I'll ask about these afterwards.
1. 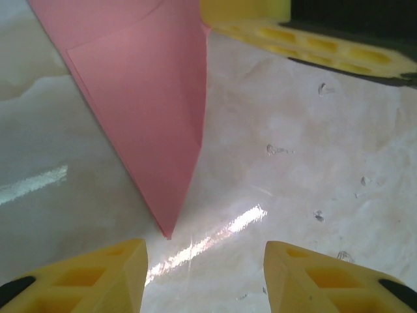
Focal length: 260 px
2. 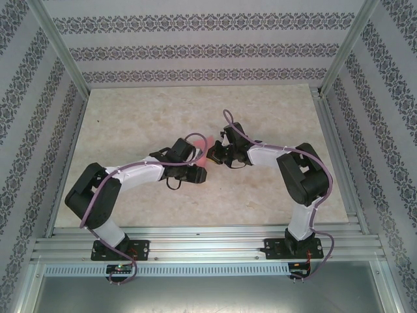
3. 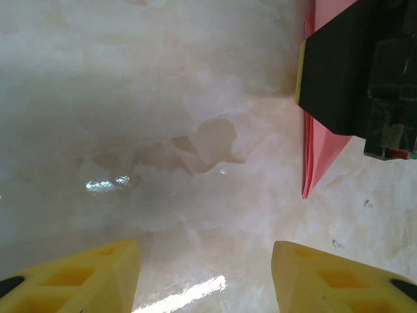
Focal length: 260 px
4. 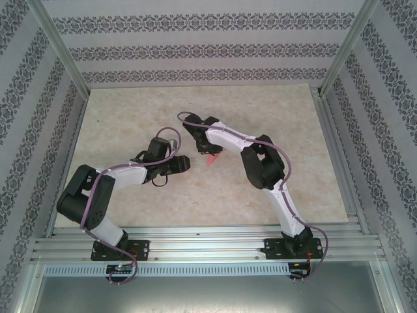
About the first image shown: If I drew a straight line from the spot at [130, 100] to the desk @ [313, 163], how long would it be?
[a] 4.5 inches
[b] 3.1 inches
[a] 4.5 inches
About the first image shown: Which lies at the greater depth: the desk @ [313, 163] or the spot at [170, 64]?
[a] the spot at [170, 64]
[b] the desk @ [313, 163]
[b] the desk @ [313, 163]
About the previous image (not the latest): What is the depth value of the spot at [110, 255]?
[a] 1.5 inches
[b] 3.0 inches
[b] 3.0 inches
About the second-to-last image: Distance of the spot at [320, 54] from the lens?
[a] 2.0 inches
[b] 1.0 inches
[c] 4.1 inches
[c] 4.1 inches
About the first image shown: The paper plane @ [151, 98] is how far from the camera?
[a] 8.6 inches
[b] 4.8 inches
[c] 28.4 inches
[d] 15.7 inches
[b] 4.8 inches
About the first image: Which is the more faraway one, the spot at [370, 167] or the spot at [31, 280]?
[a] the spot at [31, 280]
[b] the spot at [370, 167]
[b] the spot at [370, 167]
